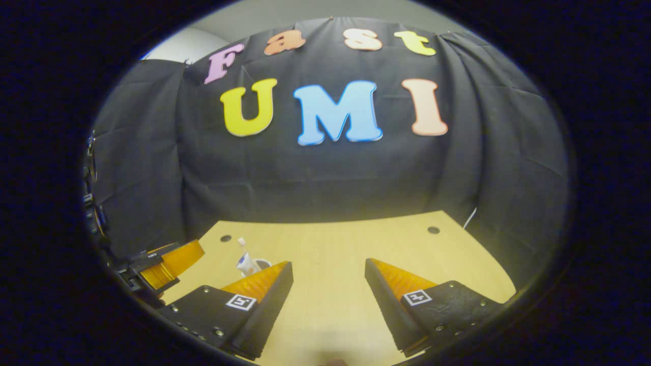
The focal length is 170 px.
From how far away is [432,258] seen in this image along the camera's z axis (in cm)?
39.0

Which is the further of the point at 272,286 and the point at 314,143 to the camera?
the point at 314,143

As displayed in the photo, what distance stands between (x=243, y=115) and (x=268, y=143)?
0.220 m

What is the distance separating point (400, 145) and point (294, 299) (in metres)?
0.713

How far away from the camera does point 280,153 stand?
689 millimetres

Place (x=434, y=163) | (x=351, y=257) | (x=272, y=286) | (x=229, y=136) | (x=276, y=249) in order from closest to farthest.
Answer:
1. (x=272, y=286)
2. (x=351, y=257)
3. (x=276, y=249)
4. (x=434, y=163)
5. (x=229, y=136)

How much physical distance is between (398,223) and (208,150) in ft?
3.416

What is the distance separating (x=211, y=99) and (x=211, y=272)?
0.954 metres

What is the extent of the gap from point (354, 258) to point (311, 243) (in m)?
0.175

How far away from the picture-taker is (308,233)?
61.6 cm

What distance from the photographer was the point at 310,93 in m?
0.593

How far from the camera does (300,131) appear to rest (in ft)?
2.138

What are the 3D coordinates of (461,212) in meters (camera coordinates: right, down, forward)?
(0.714, 0.150, 0.641)

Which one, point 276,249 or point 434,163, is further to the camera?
point 434,163

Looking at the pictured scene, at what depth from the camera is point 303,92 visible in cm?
59.4

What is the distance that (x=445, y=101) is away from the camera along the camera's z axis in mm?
504

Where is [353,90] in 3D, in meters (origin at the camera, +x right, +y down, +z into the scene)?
(0.112, -0.458, 0.569)

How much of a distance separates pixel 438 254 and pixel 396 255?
5.79 inches

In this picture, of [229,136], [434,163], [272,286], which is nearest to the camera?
[272,286]

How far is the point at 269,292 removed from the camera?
0.283 feet

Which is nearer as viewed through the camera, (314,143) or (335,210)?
(314,143)

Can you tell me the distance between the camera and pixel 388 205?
27.40 inches

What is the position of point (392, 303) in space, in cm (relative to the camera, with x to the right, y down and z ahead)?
(4.0, 8.1, 7.0)
